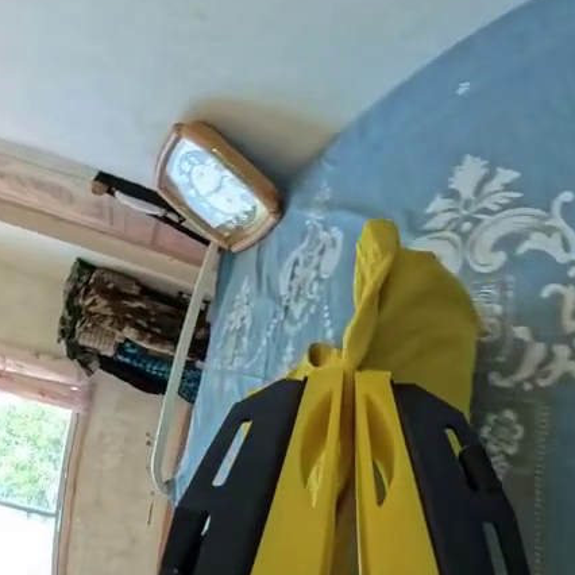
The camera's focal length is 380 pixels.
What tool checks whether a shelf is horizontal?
A spirit level
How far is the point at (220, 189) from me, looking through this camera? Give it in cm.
112.8 cm
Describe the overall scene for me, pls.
A yellow and black gripper is at a piece of yellow fabric on a blue surface with white ornate patterns. A wood-framed clock sits near the edge, and clothes hang by the wall with a bright window beyond. The view is tilted well off upright.
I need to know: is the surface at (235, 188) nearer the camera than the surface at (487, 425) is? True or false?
false
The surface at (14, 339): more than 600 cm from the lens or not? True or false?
false
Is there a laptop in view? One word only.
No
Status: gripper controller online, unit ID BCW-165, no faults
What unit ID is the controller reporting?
The controller is reporting unit ID BCW-165.
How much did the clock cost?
I can't tell the clock's price from a photo.
